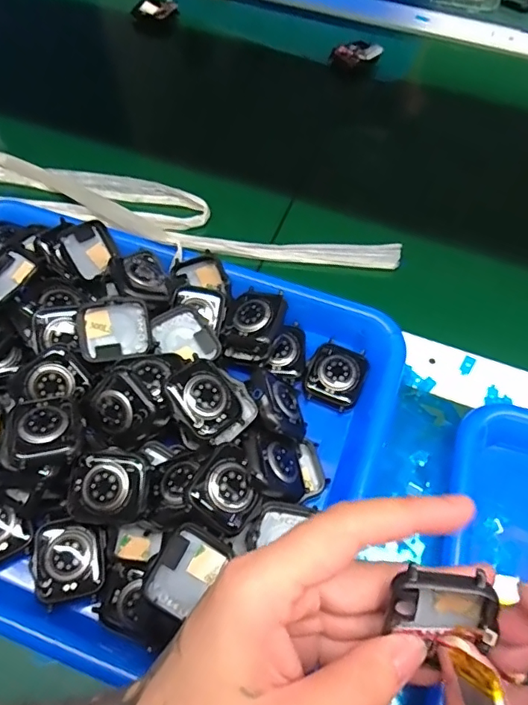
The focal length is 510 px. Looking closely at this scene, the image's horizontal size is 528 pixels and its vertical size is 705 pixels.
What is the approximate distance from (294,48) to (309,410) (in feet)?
2.737

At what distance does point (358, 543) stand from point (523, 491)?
0.609ft

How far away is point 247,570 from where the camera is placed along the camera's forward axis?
0.176 meters

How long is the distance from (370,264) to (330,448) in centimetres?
15.2

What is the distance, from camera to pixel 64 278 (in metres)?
0.343

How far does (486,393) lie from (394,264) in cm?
12.0

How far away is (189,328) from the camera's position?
0.336 m

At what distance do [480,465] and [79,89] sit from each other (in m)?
1.562

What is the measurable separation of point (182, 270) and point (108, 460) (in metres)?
0.142

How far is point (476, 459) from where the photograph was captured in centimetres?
30.9

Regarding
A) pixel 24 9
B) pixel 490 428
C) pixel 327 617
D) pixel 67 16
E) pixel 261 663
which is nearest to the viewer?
pixel 261 663

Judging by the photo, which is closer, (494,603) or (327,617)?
(494,603)

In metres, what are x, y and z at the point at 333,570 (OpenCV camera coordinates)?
(0.024, 0.074, 0.175)

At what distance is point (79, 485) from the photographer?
27.3cm

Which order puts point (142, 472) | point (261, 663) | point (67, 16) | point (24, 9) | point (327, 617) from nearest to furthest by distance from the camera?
point (261, 663)
point (327, 617)
point (142, 472)
point (24, 9)
point (67, 16)

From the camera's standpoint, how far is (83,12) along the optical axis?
133.9cm

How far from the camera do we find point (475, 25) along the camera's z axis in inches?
22.23

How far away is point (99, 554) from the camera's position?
276 millimetres

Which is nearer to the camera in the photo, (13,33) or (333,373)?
(333,373)

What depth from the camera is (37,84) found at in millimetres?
1283

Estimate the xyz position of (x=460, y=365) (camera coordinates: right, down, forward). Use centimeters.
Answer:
(13.7, 0.9, 35.9)

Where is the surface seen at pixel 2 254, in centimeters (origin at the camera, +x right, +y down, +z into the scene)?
(-17.6, -6.6, 34.5)

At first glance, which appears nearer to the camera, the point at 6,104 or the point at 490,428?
the point at 490,428
